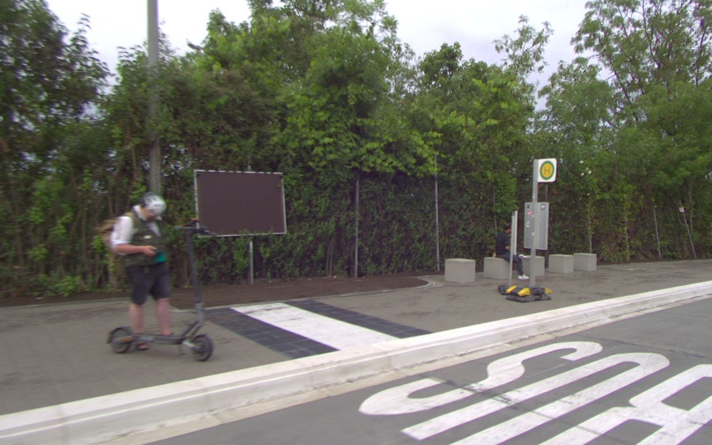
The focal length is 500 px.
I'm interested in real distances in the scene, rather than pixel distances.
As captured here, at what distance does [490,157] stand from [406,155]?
322cm

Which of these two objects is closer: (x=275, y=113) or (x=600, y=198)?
(x=275, y=113)

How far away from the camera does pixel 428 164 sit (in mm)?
12719

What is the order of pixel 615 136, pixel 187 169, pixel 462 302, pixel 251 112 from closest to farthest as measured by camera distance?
pixel 462 302, pixel 187 169, pixel 251 112, pixel 615 136

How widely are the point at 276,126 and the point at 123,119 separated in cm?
318

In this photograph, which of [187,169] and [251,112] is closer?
[187,169]

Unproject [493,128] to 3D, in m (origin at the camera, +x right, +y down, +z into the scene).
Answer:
(3.97, -2.60, 14.16)

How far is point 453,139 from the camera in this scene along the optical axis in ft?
44.8

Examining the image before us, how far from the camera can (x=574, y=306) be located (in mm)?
8027

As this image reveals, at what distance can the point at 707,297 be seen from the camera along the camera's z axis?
404 inches

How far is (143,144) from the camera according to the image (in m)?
9.12

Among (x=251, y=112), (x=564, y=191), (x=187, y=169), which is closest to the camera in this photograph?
(x=187, y=169)

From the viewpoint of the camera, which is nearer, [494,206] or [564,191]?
[494,206]

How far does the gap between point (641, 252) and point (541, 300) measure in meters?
13.2

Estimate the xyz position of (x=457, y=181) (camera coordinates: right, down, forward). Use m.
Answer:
(2.88, -1.13, 13.94)

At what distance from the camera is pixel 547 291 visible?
925 cm

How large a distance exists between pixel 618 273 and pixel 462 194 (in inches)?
188

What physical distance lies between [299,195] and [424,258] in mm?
3865

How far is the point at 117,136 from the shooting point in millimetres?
9966

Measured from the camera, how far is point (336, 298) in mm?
8393

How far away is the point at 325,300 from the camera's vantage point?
8.27m

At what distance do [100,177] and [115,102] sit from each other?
96.2 inches

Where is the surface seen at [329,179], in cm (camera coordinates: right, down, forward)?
(-57, -91, 1104)
